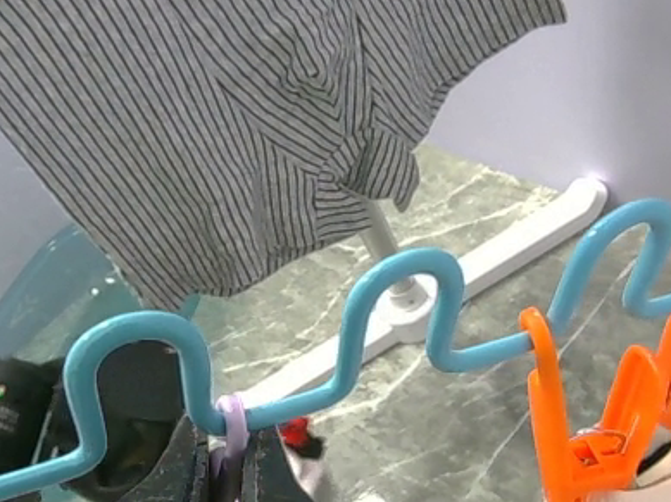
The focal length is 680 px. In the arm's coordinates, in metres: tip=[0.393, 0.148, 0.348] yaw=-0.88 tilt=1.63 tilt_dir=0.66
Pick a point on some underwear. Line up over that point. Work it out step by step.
Underwear: pixel (213, 102)
Where the gripper would land: (233, 434)
Error right in the picture ≈ -0.041 m
Error up in the picture ≈ 0.255 m
Picture right, in the arm's axes = (cos(yaw), sin(yaw)) = (cos(-0.88), sin(-0.88)) = (0.637, -0.771)
Picture up, in the arm's axes = (-sin(yaw), cos(yaw)) = (0.771, 0.637)
Move = error right · picture right + error up · picture up = -0.041 · (0.637, -0.771) + 0.255 · (0.771, 0.637) = (0.170, 0.194) m
Target = tip + move = (0.393, 0.148) + (0.170, 0.194) = (0.563, 0.342) m
Length of the move = √(0.170² + 0.194²) = 0.258 m
Already lined up (within 0.02 m)? 0.258 ≥ 0.02, so no
